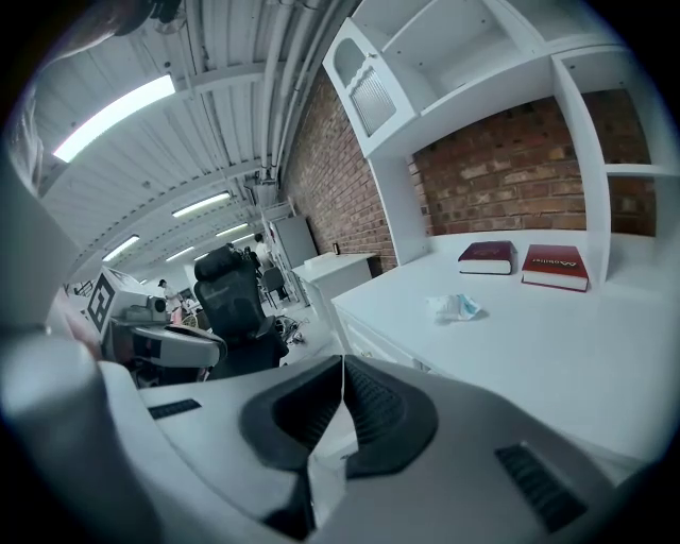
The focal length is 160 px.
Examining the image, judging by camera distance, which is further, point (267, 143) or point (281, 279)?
point (281, 279)

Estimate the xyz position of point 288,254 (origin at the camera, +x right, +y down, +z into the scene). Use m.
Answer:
(-0.864, -0.347, 2.487)

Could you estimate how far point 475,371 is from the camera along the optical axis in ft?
0.553

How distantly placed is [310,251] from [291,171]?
4.736 ft

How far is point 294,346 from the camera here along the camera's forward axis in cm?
168.1

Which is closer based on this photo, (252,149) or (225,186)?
(252,149)

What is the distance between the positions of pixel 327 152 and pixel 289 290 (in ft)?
9.369

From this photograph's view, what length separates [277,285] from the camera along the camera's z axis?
306.9 centimetres

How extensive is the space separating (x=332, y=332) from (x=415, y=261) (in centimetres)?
134.2

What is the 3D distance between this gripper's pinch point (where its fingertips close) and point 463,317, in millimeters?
296

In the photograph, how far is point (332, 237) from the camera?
205.2 cm

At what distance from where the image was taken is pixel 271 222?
2349 millimetres

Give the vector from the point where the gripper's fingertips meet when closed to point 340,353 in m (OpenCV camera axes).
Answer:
(-0.011, 0.659, 1.292)

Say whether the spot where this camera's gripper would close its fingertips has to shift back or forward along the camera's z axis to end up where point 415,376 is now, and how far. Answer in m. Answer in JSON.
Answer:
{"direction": "back", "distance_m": 0.039}

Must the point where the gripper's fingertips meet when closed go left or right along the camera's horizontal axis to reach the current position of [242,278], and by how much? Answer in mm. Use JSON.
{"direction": "left", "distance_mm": 680}

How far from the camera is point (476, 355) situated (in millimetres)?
190

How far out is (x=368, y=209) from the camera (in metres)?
1.229

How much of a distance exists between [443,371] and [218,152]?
3.268m

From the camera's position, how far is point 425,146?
566 mm

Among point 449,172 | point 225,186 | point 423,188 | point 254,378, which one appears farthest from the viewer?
point 225,186

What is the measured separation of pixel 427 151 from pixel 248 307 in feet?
4.626

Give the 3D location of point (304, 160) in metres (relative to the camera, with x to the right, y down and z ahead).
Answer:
(-0.505, -1.532, 1.838)

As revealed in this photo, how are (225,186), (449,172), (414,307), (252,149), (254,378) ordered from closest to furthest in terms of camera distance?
(254,378)
(414,307)
(449,172)
(252,149)
(225,186)

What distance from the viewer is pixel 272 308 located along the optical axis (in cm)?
320.7

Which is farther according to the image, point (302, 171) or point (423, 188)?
point (302, 171)

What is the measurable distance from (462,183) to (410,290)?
0.569m

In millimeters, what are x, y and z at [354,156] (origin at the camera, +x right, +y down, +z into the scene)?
(93, -930, 1080)
